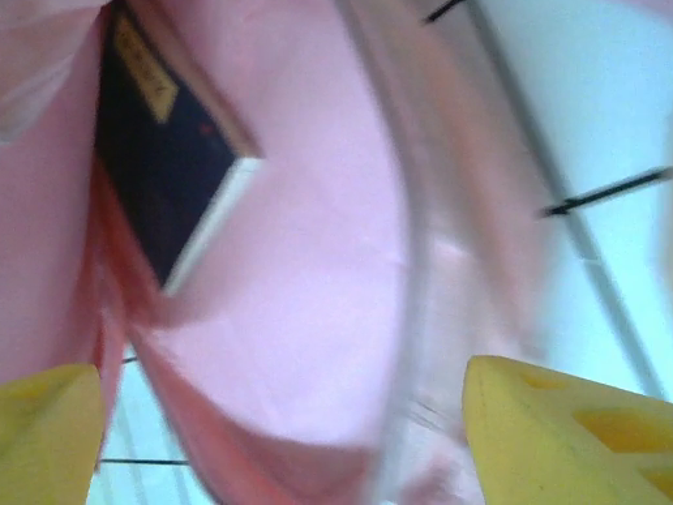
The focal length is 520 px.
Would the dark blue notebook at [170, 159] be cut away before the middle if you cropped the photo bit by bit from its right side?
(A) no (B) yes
A
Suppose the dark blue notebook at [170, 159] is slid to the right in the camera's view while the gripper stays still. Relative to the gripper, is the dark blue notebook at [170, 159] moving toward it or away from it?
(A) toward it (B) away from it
A
